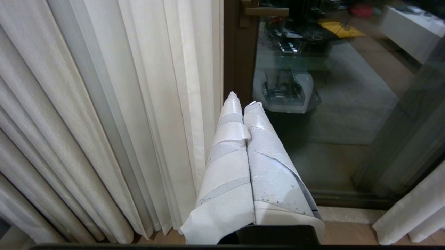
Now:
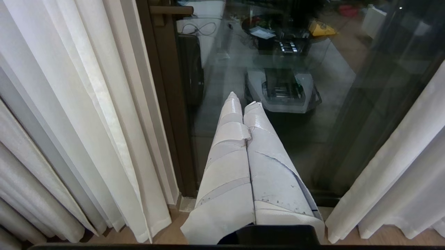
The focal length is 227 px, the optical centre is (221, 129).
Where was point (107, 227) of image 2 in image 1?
[153, 231]
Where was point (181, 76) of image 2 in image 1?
[252, 79]
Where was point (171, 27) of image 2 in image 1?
[254, 29]
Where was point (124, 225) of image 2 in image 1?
[171, 229]
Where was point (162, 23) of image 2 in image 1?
[247, 25]
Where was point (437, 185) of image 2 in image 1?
out of view
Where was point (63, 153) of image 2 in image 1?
[133, 156]
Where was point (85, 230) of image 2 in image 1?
[134, 233]
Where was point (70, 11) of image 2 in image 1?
[186, 13]
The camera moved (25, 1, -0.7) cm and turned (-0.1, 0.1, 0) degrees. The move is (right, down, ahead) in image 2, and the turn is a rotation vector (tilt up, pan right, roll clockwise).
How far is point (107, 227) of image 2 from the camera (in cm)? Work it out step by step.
Same point in image 1: (153, 231)
Lens distortion: small
Corrected for the turn = (153, 231) rotated by (0.1, -0.1, 0) degrees = (153, 231)
Parallax in x = 153 - 107 = 46 px
Pixels from centre = 153 - 221 = -68 px
Depth = (focal length * move right - pixels from centre * move ahead) / parallax = (227 * 25 - (-68) * (-0.7)) / 46 = (5675 - 47.6) / 46 = 5627.4 / 46 = 122.3 cm
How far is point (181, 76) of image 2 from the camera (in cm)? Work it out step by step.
Same point in image 1: (252, 79)
Lens distortion: small
Corrected for the turn = (252, 79) rotated by (0.1, -0.1, 0) degrees = (252, 79)
Parallax in x = 252 - 181 = 71 px
Pixels from centre = 252 - 221 = 31 px
Depth = (focal length * move right - pixels from centre * move ahead) / parallax = (227 * 25 - 31 * (-0.7)) / 71 = (5675 - (-21.7)) / 71 = 5696.7 / 71 = 80.2 cm
